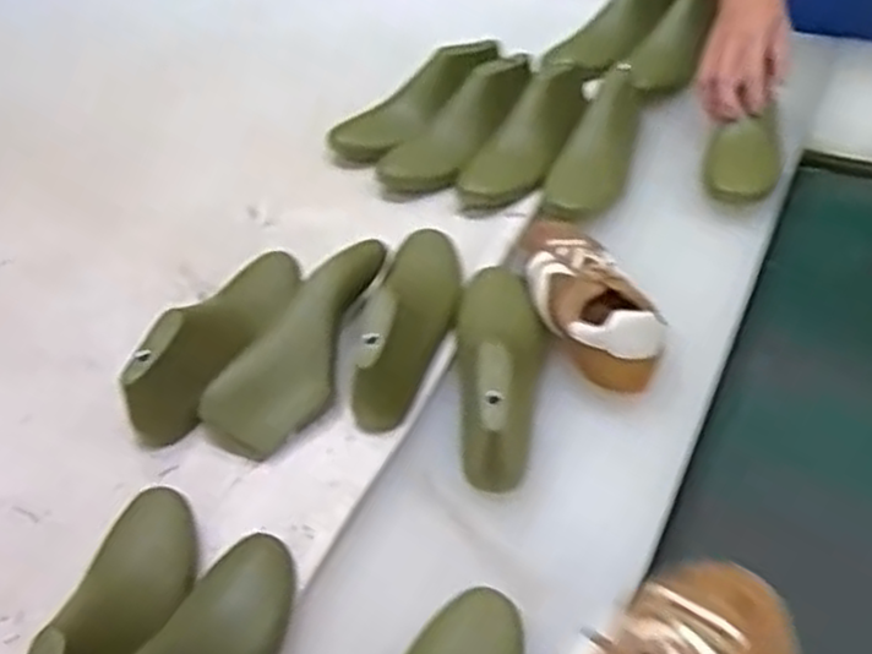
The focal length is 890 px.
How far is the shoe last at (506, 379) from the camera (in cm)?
80.1
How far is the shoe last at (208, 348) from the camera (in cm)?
85.2
